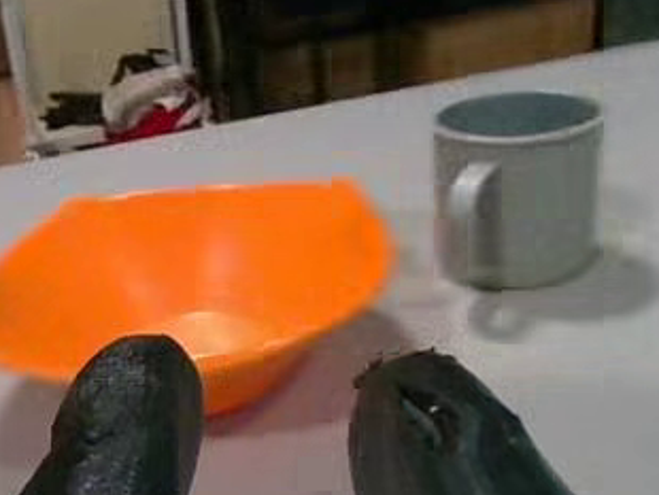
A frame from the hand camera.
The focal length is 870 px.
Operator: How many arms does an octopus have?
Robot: An octopus has eight arms.
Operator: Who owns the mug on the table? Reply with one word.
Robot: Unknown
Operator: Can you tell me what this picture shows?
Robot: Two dark gripper fingers point towards an orange bowl and a grey mug on a pale table, with a blurry room behind.
Operator: How far off is the spot at pixel 375,349 from whoever took this picture in inches? Say it as you would aloud.
Robot: Fifteen inches.
Operator: What distance is the grey mug near 515,188 from the camera at in inches? Say it as you would aloud.
Robot: Sixteen inches.
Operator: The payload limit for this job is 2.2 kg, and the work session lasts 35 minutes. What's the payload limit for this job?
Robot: The payload limit is 2.2 kg.
Operator: Find the distance between the orange bowl near 179,275 and the camera. Measure in inches. Say it as you would aloud.
Robot: Sixteen inches.
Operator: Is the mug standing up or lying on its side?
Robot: Standing upright
